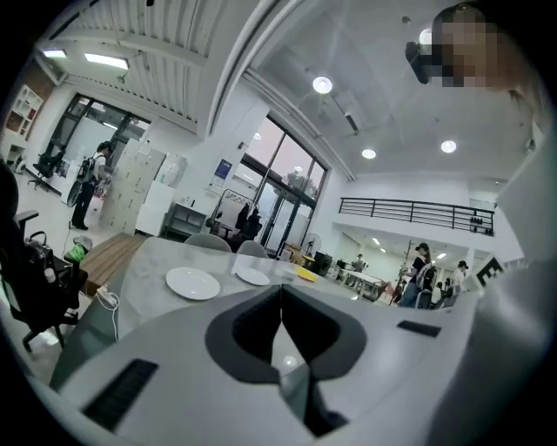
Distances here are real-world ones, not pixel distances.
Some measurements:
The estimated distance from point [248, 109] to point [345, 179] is 5.3m.
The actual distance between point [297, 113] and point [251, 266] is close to 4.8m.
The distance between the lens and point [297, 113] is 3.6m.
